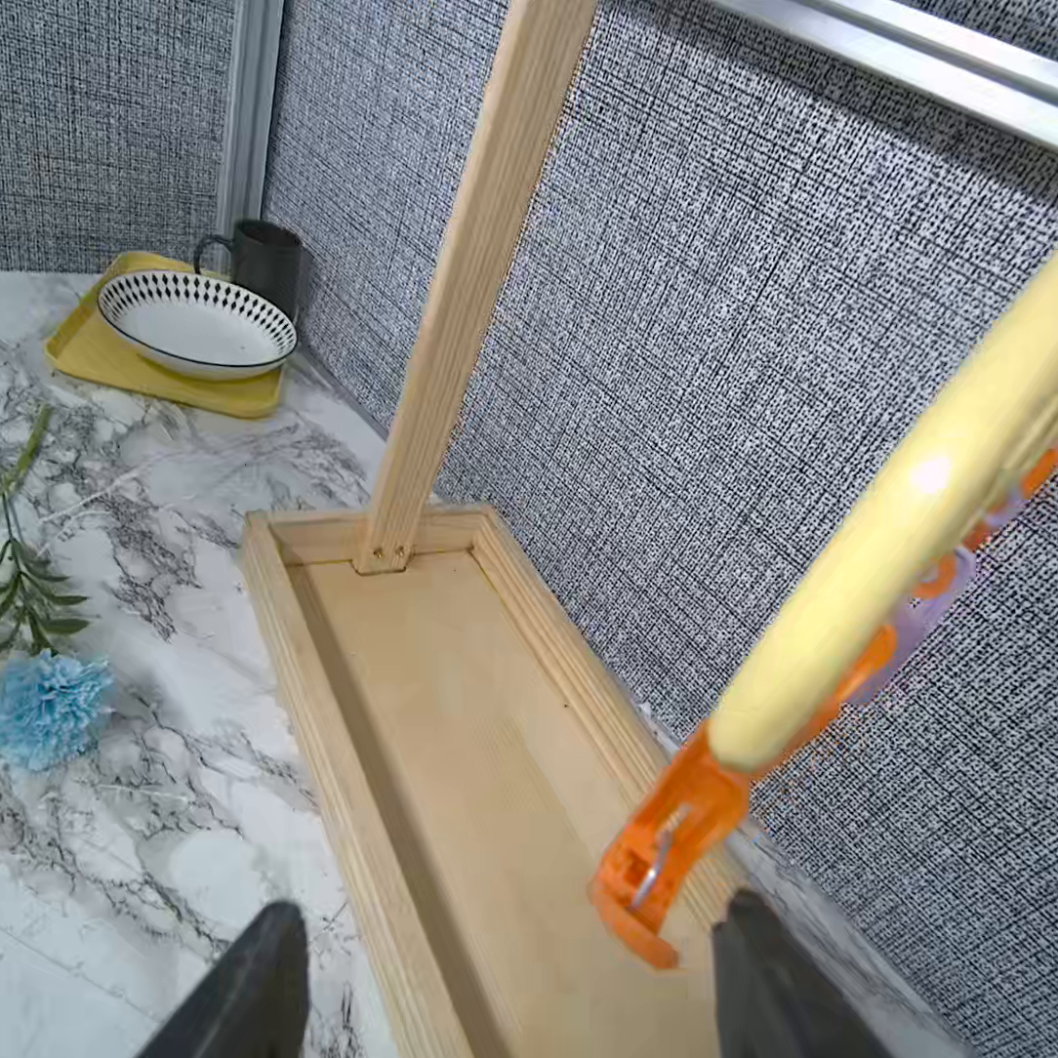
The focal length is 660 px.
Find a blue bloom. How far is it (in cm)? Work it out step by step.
Position in the image: (46, 710)
Endpoints: (20, 766), (66, 656)
Span in pixels = √((66 − 20)² + (766 − 656)²) = 119 px
Real span ≈ 6.6 cm
Distance from the camera = focal length × real span ÷ span in pixels = 660 × 6.6 ÷ 119 = 36.6 cm
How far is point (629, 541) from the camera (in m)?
0.618
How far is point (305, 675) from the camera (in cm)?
44.1
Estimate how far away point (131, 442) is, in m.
0.620
